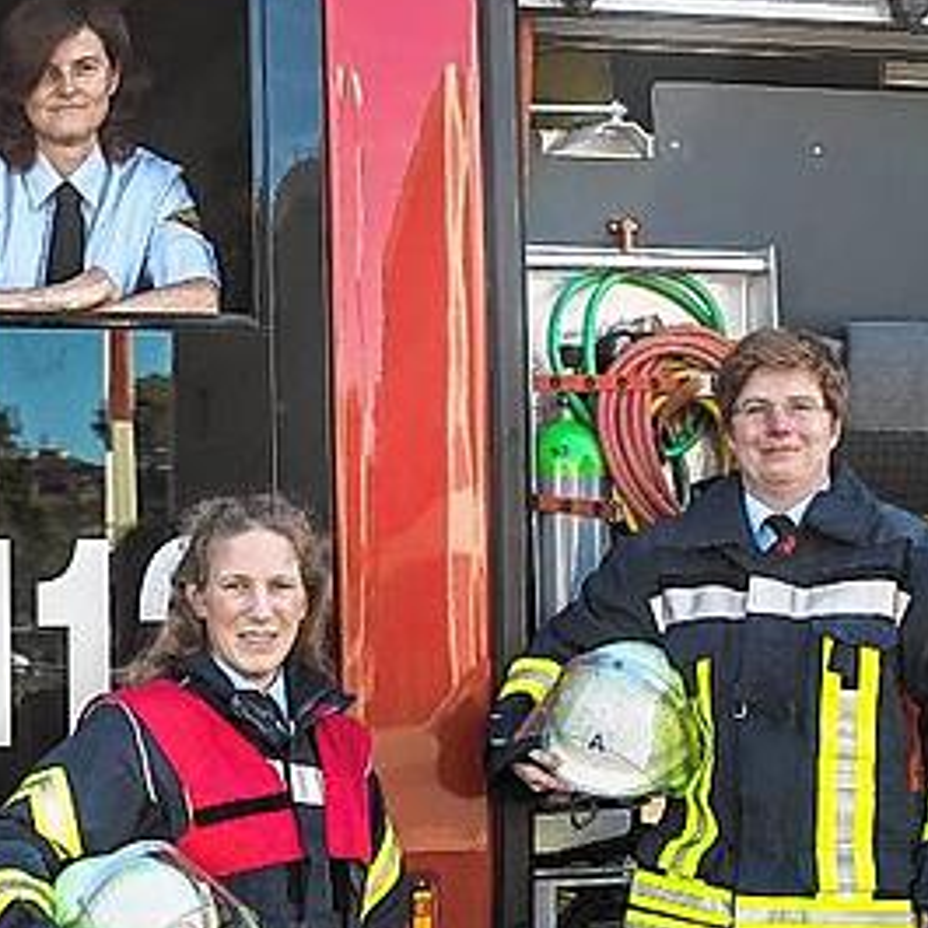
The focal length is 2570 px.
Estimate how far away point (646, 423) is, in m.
4.602
